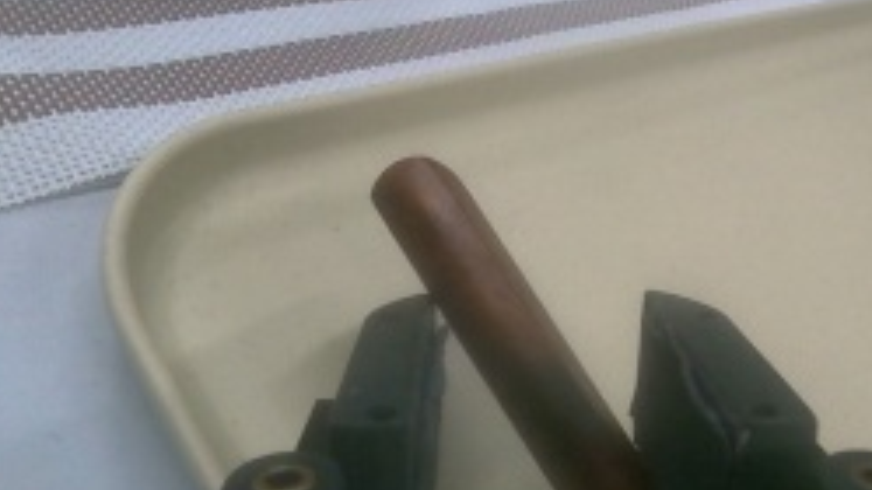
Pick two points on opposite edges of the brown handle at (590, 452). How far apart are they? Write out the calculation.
Physical size ≈ 1.1 cm
Opposite edges: (546, 482), (622, 432)
Size in the image = √((622 - 546)² + (482 - 432)²) = 91 px
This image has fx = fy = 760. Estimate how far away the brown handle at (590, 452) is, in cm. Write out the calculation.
Distance = focal length · physical size / size in the image = 760 · 1.1 / 91 = 9.2 cm
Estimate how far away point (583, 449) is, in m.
0.088
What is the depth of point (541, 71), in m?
0.178
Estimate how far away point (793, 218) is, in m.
0.197
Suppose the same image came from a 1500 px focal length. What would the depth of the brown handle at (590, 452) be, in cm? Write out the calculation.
Distance = focal length · physical size / size in the image = 1500 · 1.1 / 91 = 18.1 cm
